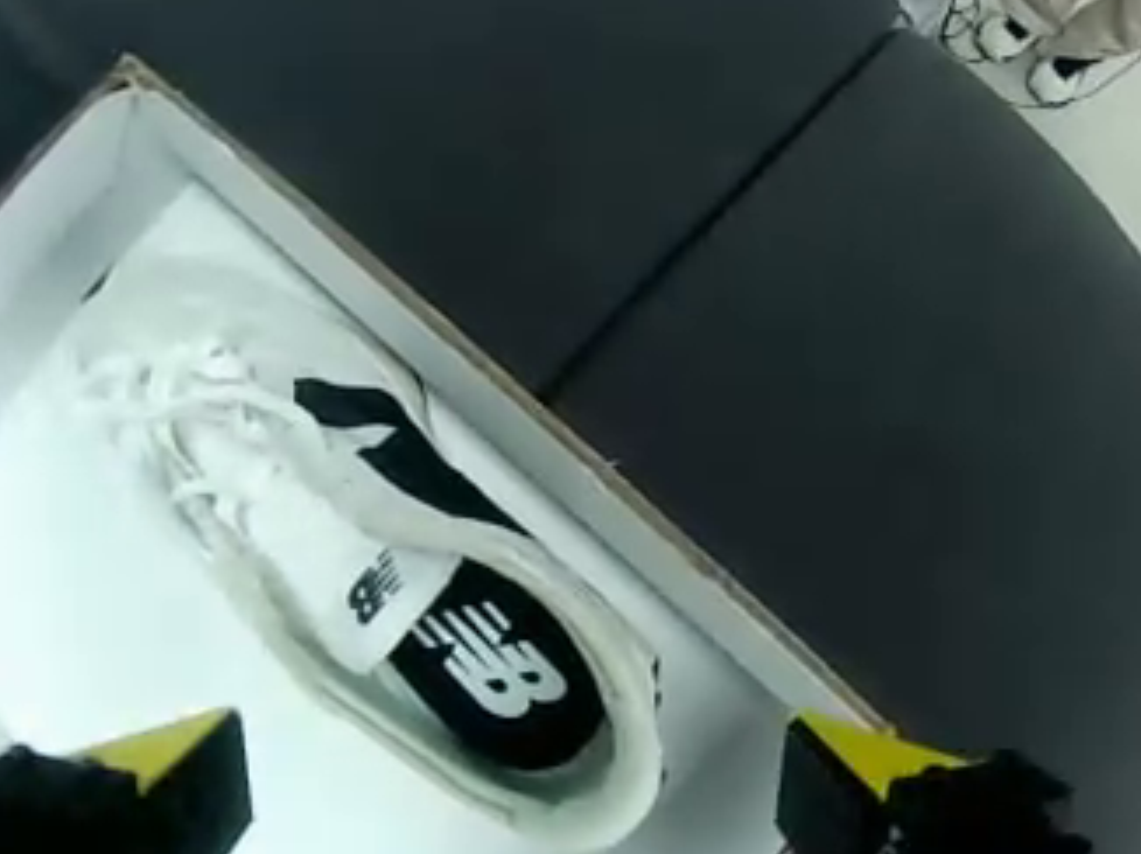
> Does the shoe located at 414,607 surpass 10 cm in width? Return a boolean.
false
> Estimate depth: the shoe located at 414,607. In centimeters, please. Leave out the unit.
22.4
